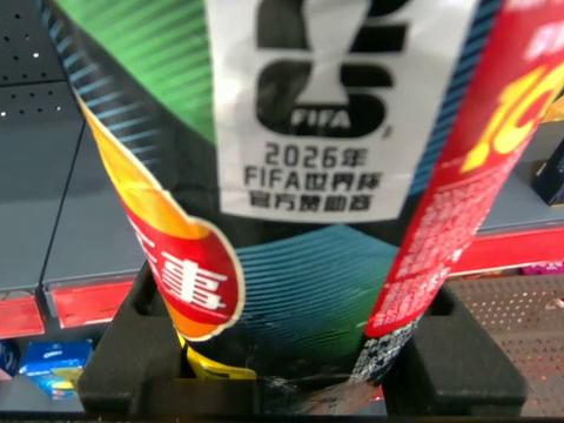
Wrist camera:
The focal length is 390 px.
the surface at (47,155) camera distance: 444 mm
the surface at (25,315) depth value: 342 mm
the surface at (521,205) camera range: 439 mm
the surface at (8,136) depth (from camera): 469 mm
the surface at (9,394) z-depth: 627 mm
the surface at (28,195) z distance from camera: 399 mm
